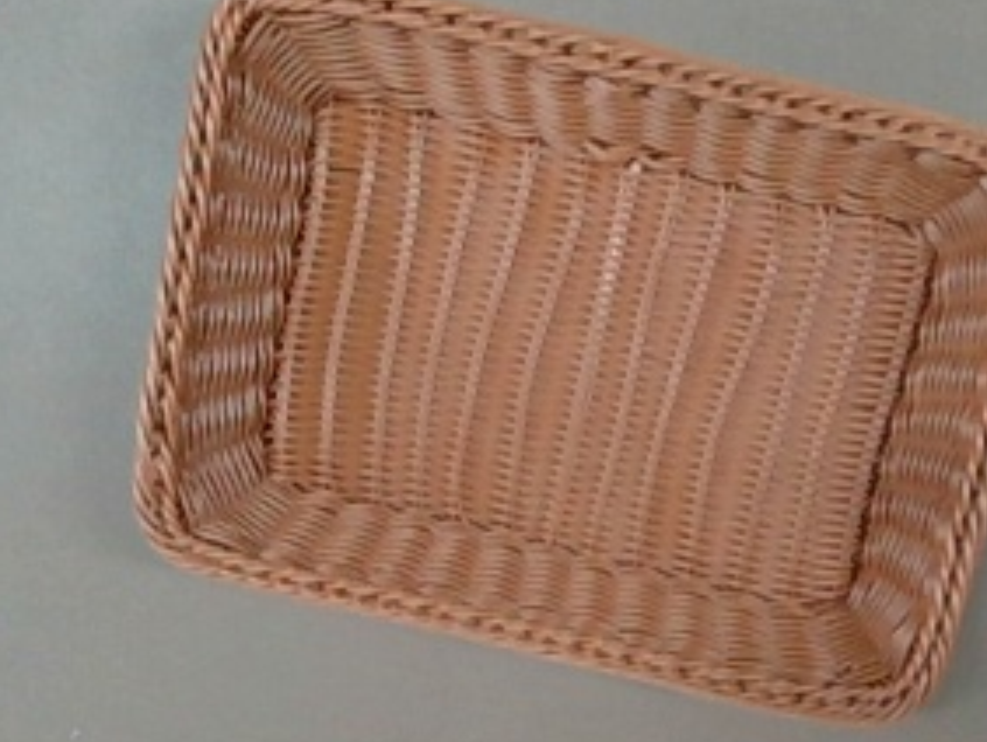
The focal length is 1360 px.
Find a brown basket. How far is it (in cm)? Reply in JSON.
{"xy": [575, 344], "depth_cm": 60.3}
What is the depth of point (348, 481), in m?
0.61
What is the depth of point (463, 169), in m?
0.59
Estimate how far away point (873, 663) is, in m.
0.58
